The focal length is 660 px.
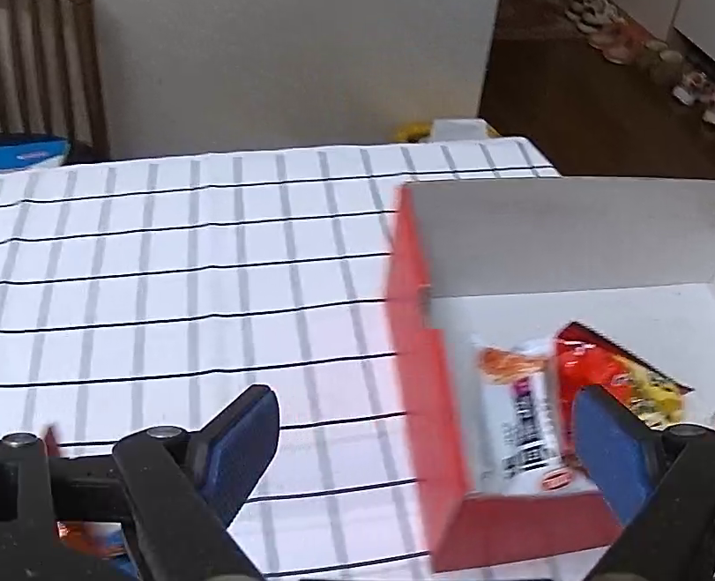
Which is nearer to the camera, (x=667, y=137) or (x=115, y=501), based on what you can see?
(x=115, y=501)

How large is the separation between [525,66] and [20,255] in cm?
207.6

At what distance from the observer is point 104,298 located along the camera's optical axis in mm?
449

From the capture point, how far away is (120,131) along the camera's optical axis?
3.993ft

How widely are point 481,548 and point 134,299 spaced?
28.8 cm

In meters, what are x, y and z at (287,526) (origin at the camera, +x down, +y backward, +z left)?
(0.130, -0.347, 0.040)

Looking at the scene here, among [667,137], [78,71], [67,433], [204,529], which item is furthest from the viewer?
[667,137]

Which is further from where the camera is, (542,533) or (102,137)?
(102,137)

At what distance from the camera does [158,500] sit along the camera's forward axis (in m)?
0.08

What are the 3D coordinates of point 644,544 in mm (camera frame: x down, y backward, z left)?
(30, -68, -33)

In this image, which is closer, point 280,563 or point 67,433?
point 280,563

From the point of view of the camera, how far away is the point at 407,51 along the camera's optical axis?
4.066 ft

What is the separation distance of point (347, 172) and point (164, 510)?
0.49 meters

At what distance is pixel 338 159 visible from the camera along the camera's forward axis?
22.28 inches

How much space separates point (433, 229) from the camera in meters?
0.41

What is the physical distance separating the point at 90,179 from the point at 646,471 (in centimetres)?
53.0

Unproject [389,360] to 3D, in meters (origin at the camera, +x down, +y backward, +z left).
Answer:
(0.045, -0.427, -0.020)

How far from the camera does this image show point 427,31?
1.21 meters

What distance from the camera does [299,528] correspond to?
1.139 ft

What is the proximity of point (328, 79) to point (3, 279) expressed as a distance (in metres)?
0.92

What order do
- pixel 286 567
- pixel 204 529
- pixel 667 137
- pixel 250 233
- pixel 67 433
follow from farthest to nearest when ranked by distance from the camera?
pixel 667 137, pixel 250 233, pixel 67 433, pixel 286 567, pixel 204 529

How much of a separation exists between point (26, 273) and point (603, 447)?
455 millimetres

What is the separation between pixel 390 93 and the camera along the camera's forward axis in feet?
4.26
